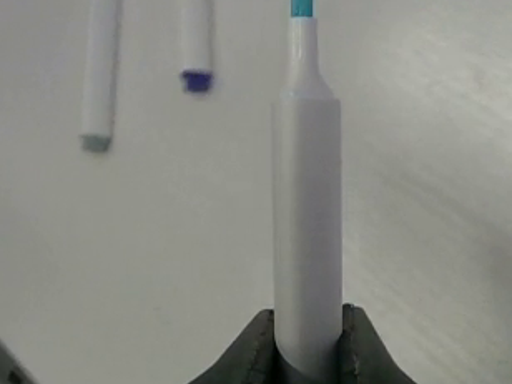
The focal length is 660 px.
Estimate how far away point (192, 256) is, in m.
0.274
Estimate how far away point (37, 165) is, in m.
0.316
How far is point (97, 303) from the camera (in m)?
0.297
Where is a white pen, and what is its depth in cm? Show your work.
Pixel: (308, 250)
Edges: (274, 277), (340, 277)
Apparent size = 340 - 274 = 66 px
True size ≈ 1.2 cm
Depth = focal length · true size / apparent size = 660 · 1.2 / 66 = 12.0 cm
